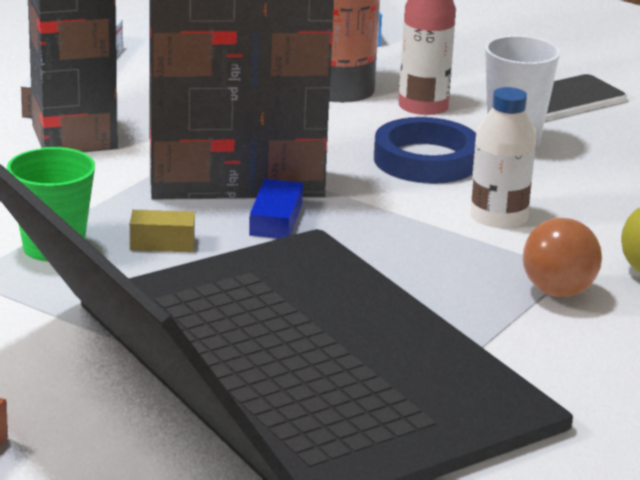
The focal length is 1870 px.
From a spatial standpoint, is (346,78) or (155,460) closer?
(155,460)

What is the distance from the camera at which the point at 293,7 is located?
1.634 meters

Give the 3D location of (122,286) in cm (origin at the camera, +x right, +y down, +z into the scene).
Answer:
(-12.4, 2.9, 116.8)

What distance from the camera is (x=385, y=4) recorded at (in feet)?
7.178

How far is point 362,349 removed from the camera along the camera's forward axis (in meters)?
1.462

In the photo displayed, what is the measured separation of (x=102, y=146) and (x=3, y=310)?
0.317 metres

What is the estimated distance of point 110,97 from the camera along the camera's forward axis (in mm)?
1776

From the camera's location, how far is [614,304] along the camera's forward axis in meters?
1.570

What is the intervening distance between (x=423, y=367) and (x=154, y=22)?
409mm

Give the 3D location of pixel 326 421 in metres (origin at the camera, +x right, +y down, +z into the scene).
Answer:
(0.005, 0.133, 1.367)

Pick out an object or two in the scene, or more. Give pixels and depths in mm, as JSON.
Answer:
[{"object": "block", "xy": [162, 230], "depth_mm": 1609}, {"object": "ball", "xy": [562, 257], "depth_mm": 1534}]

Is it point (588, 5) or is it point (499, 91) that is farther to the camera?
point (588, 5)

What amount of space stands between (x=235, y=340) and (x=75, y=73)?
40.7cm

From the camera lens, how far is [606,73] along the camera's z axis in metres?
2.025

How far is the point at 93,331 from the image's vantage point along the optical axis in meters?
1.494

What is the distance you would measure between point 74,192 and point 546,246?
395 mm

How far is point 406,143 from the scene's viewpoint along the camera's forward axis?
6.026 feet

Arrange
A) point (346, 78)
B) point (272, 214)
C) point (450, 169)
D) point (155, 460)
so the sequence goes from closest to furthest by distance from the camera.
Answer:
point (155, 460) < point (272, 214) < point (450, 169) < point (346, 78)
